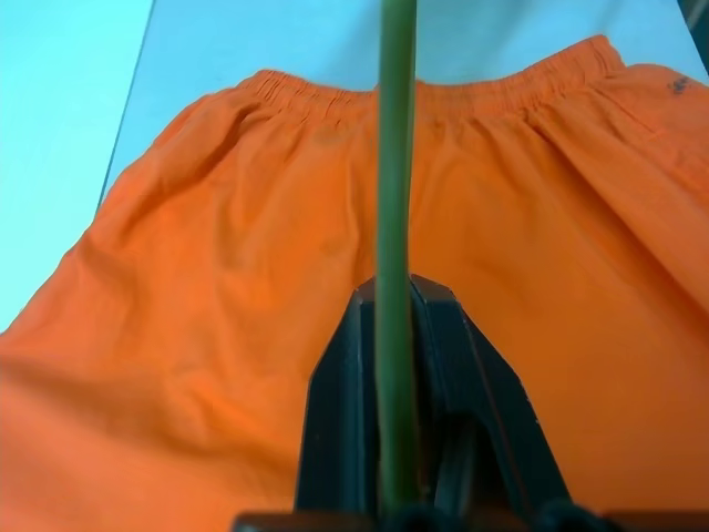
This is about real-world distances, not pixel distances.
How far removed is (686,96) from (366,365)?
0.225m

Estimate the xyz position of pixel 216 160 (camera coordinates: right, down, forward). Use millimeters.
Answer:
(-83, -67, 269)

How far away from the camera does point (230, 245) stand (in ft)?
0.775

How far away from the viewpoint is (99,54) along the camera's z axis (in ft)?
1.200

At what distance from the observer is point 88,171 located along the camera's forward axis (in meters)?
0.313

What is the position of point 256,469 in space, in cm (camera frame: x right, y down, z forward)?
(-4.0, 8.6, 18.4)

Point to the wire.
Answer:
(396, 222)

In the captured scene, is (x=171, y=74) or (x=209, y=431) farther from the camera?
(x=171, y=74)

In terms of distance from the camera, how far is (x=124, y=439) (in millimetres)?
204

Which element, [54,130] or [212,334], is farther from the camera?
[54,130]

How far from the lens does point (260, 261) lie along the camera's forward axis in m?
0.224

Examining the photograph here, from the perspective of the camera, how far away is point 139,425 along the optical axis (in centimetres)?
20.9

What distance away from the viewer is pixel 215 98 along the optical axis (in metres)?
0.276

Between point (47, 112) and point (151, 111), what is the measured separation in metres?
0.105

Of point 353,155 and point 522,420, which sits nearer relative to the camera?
point 522,420

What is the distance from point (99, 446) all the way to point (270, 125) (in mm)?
195

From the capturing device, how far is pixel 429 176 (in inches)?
8.80

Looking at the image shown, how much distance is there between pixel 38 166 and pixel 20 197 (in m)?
0.028
